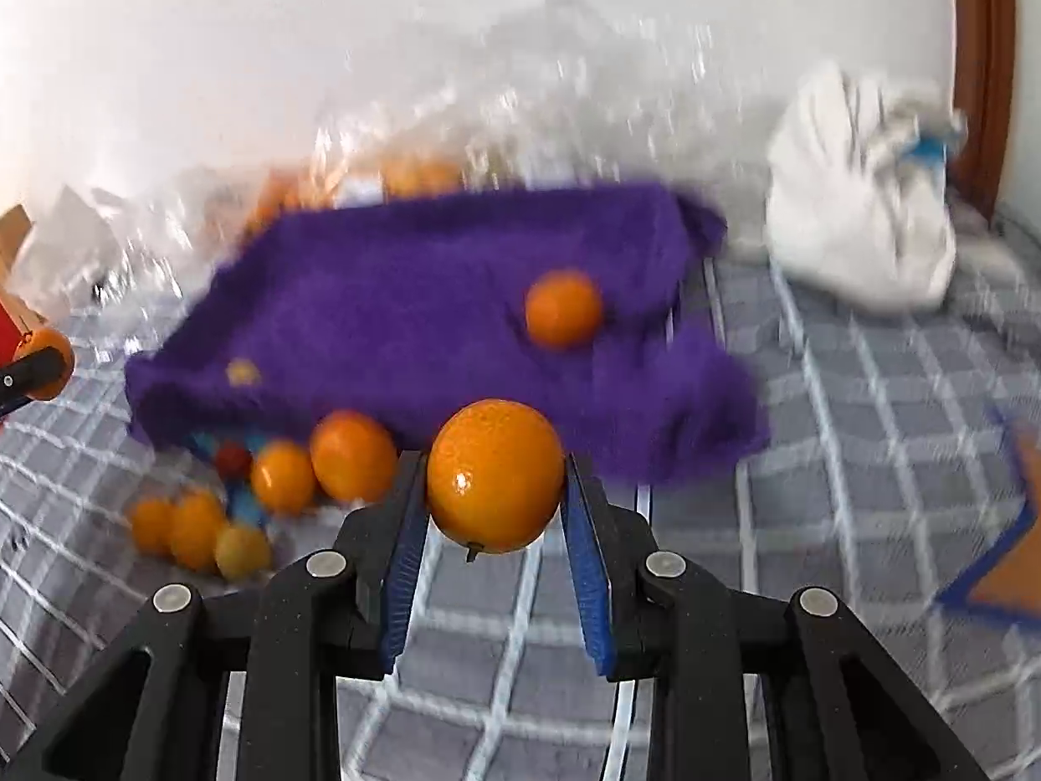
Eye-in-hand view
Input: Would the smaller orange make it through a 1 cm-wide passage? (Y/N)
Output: N.
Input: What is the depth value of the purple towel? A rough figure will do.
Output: 34 cm.
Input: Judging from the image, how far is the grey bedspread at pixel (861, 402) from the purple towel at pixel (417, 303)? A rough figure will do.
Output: 27 cm.
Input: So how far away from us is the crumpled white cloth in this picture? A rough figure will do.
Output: 22 cm.
